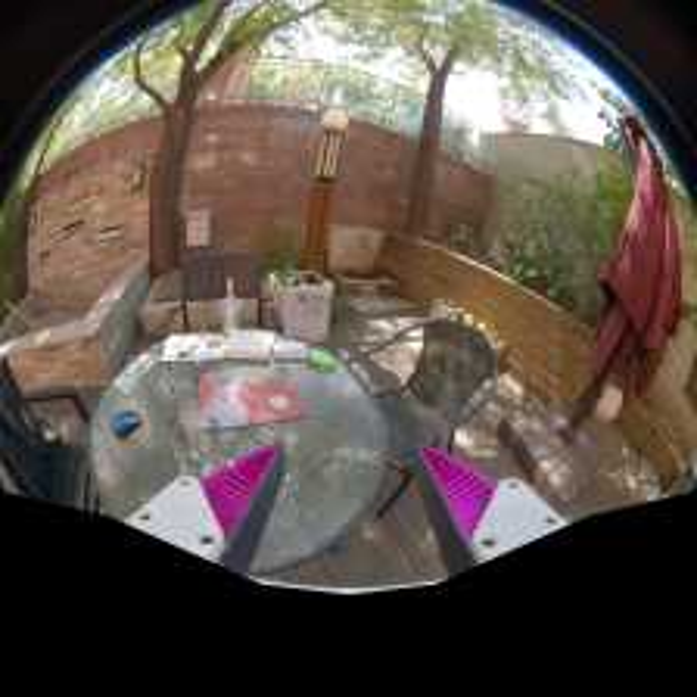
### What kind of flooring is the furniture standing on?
The furniture stands on a floor of wooden deck boards.

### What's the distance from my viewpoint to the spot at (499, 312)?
The depth is 2.39 meters.

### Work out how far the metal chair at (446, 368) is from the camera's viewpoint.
1.18 meters from the camera.

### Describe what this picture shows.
A wide-angle view from a gripper shows an outdoor patio with a round glass table holding a mouse, a mat and other small items, surrounded by chairs, plants, trees, a wall and a folded red umbrella.

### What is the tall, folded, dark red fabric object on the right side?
A closed patio umbrella

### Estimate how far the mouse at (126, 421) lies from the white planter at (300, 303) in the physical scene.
Looks like 1.69 meters.

